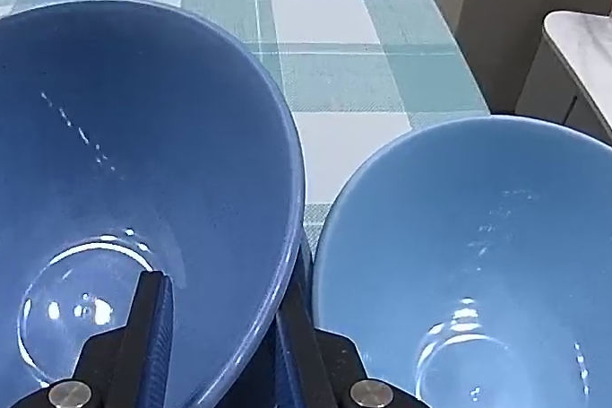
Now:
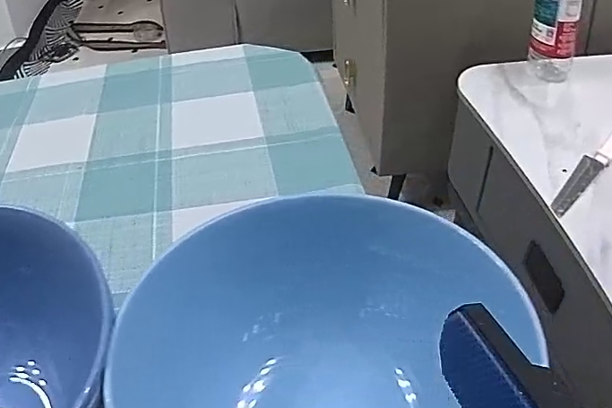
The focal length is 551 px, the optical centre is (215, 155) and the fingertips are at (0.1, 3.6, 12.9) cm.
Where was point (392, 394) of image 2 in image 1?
[561, 364]
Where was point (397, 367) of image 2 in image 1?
[570, 334]
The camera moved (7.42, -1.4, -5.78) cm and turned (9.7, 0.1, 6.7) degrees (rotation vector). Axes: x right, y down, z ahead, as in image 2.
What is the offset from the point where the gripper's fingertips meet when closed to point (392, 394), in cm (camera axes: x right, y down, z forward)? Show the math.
Match in image 1: (561, 364)
Lens distortion: too large to triangulate
Estimated depth ≈ 23.2 cm
Right of the camera ≈ 8.4 cm
Down from the camera ≈ 11.2 cm
From the fingertips = (right, down, depth) − fingertips = (8.4, 11.2, 23.2) − (0.1, 3.6, 12.9) = (8.3, 7.6, 10.3) cm
Between the fingers? no
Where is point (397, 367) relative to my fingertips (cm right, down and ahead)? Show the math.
Match in image 1: (570, 334)
Lens distortion: too large to triangulate
Estimated depth ≈ 23.7 cm
Right of the camera ≈ 8.6 cm
Down from the camera ≈ 10.0 cm
From the fingertips = (right, down, depth) − fingertips = (8.6, 10.0, 23.7) − (0.1, 3.6, 12.9) = (8.5, 6.4, 10.8) cm
Between the fingers? no
